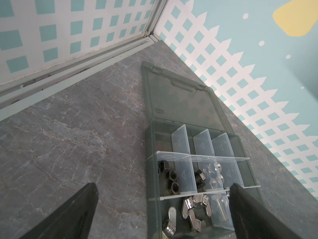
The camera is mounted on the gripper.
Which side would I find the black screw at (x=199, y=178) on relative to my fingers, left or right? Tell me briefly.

Looks like right.

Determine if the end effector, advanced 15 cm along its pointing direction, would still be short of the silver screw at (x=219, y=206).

no

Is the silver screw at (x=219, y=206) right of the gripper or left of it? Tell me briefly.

My answer: right.

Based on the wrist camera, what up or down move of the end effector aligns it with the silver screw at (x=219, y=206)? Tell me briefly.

Estimate: 19.1 cm down.

